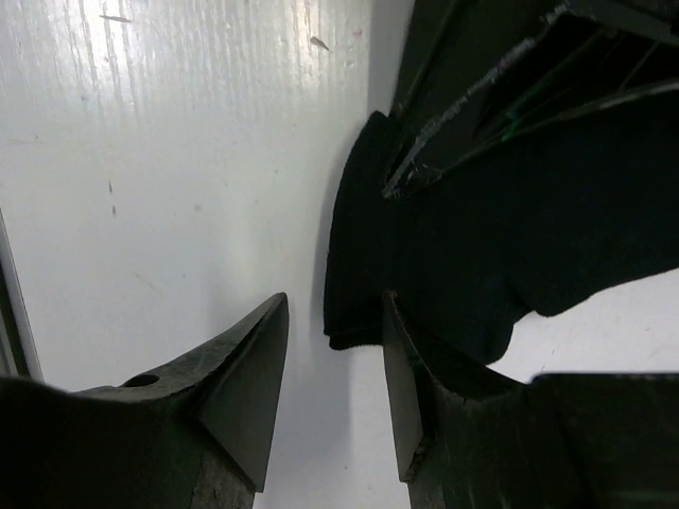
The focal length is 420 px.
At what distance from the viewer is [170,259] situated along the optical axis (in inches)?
6.00

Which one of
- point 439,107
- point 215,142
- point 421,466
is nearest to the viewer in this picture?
point 421,466

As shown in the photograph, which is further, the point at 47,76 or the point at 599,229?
the point at 599,229

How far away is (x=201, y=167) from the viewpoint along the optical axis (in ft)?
0.486

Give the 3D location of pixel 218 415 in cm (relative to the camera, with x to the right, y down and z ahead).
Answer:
(-2.3, 2.9, 7.4)

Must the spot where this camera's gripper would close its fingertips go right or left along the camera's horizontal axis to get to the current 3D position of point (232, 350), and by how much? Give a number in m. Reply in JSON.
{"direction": "left", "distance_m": 0.021}

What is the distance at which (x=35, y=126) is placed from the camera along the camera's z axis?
0.132m

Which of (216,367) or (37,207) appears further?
(37,207)

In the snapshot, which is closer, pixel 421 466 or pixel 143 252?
pixel 421 466

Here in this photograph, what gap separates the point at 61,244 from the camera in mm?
142

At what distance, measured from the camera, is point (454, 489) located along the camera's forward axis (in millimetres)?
60

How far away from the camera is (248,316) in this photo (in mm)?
122

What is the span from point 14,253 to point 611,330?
268 millimetres

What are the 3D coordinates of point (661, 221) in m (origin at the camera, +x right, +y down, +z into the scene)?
(0.153, -0.015, 0.201)

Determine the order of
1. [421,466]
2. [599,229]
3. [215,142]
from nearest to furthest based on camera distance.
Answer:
1. [421,466]
2. [215,142]
3. [599,229]

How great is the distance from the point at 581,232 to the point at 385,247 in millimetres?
99

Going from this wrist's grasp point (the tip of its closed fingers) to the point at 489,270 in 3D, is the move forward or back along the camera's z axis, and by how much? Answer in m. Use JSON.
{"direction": "forward", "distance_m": 0.036}

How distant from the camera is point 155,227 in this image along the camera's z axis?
14.9 cm

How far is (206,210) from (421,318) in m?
0.097

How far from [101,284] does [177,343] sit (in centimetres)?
3.5

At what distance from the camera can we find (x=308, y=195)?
161 mm

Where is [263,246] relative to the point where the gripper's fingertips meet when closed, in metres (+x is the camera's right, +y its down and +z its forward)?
(-0.027, -0.021, 0.011)

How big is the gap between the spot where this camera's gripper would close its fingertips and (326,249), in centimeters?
2.7

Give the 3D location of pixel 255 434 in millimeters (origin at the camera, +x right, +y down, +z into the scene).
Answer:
(-23, 44, 101)

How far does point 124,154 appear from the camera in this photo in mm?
141

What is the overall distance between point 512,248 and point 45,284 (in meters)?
0.185

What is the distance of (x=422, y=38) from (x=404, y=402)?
0.344ft
